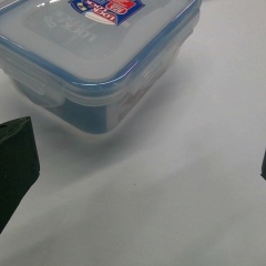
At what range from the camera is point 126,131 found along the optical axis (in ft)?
0.503

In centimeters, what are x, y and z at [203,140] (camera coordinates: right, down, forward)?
(4.5, 0.5, 15.5)

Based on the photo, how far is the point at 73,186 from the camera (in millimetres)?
131

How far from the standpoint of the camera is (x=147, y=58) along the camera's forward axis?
123 mm

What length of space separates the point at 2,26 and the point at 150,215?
0.125m

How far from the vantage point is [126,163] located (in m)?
0.141

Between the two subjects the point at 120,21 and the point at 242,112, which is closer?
the point at 120,21

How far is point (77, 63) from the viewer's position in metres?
0.114

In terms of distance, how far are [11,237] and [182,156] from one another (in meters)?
0.100

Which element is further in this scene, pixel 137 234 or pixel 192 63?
pixel 192 63

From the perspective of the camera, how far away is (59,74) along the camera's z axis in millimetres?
111

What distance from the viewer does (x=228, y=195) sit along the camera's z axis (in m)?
0.136

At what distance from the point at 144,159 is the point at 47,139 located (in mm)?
60

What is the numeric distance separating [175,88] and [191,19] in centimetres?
4.8

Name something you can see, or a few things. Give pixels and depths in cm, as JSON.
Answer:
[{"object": "container", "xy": [89, 56], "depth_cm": 11.7}]

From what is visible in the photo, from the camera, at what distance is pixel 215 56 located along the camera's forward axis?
0.661 feet

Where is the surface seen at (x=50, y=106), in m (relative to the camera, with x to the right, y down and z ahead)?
(-0.045, -0.014, 0.131)

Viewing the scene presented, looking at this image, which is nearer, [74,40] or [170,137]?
[74,40]
